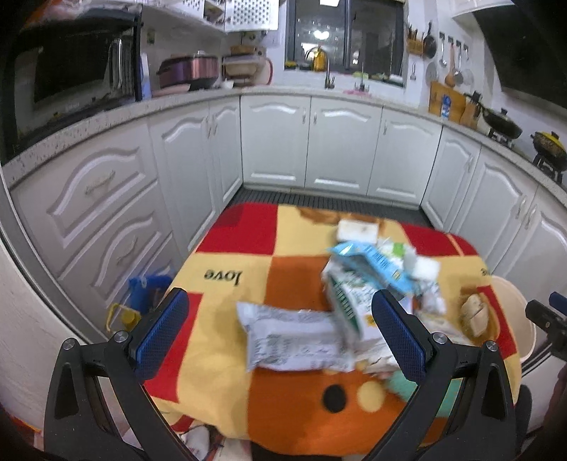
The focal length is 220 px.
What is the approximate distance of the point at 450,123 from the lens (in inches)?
36.65

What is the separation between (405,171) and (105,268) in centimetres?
168.3

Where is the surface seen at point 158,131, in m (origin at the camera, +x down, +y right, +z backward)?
(-0.323, -0.391, -0.568)

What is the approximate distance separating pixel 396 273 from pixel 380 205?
1393 millimetres

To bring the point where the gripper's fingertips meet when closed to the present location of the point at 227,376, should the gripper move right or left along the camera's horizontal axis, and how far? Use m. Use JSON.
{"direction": "left", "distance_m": 0.056}

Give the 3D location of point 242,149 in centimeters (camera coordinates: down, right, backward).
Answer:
(-57.1, -26.4, -143.2)

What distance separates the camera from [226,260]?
0.33m

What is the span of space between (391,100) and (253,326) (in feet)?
6.58

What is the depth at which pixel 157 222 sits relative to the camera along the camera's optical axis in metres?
0.66

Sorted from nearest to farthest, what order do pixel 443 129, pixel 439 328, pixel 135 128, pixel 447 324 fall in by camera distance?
pixel 439 328
pixel 447 324
pixel 135 128
pixel 443 129

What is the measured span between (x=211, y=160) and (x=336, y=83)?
4.004 feet

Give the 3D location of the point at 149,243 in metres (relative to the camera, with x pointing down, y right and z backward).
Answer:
(0.037, -0.426, -0.617)

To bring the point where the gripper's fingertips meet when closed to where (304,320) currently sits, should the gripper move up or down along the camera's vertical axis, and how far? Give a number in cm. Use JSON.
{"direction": "down", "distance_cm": 6.5}

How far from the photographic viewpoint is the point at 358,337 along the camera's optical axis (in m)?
0.17

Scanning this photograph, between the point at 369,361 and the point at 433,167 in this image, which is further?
the point at 433,167

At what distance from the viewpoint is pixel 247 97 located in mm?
1199

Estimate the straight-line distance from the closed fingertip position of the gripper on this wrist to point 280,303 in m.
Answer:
0.15

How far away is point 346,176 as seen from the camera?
1.44 metres

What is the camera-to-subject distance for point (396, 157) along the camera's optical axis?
127.2 cm

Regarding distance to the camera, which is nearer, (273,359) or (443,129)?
(273,359)

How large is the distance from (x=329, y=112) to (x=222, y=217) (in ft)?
3.69

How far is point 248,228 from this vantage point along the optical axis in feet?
1.29

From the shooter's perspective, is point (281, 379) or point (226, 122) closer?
point (281, 379)

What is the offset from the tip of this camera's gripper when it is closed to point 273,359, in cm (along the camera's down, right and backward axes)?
(9.3, -0.7, -6.2)

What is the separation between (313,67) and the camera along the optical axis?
143.2cm

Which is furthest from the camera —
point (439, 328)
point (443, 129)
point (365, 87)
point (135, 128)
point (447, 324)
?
point (365, 87)

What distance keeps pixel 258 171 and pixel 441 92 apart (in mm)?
1560
